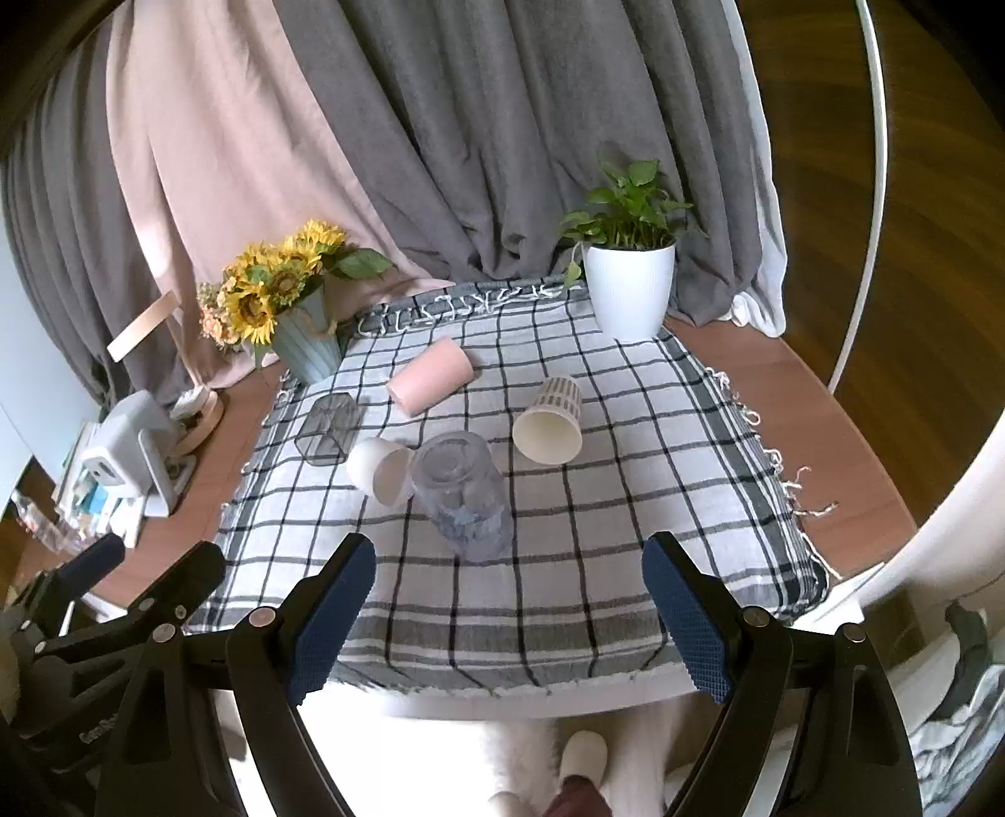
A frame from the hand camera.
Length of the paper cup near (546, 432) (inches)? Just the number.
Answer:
3.8
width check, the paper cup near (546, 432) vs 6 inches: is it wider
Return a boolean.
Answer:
False
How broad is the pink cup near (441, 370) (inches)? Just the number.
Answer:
2.7
